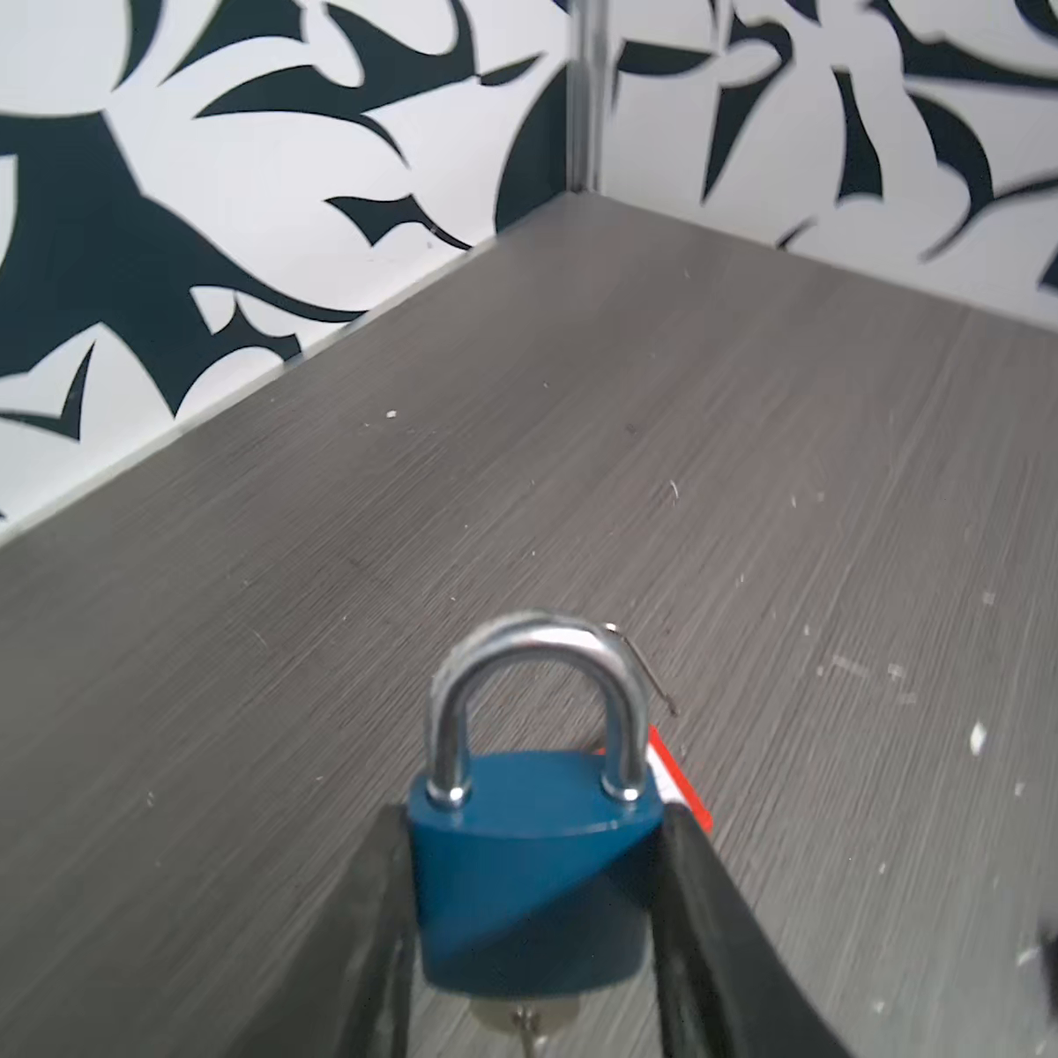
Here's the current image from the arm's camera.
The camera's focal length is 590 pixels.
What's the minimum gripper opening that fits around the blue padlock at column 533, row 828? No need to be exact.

0.04 m

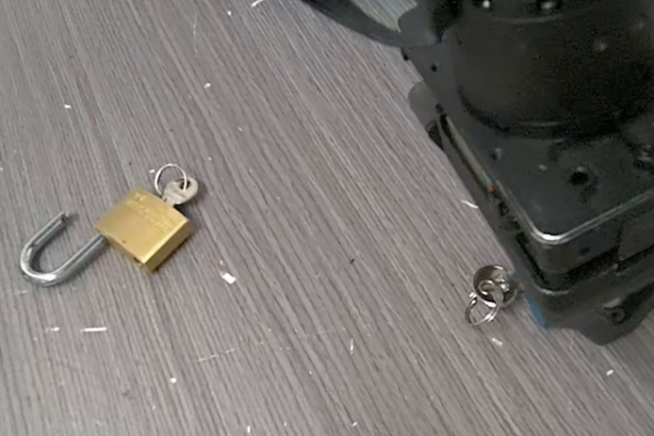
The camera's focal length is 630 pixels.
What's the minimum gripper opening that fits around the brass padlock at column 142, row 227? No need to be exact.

0.05 m

